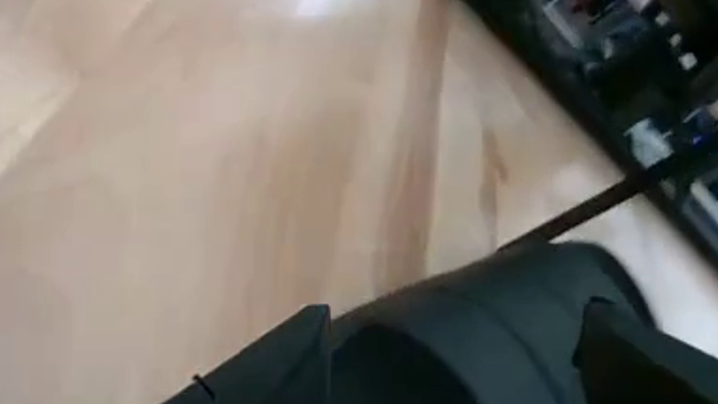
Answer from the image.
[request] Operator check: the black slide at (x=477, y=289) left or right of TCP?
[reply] right
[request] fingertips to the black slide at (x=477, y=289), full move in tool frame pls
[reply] right 1.3 cm, down 2.5 cm, forward 6.2 cm
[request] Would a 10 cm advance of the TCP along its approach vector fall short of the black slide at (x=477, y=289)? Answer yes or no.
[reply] no
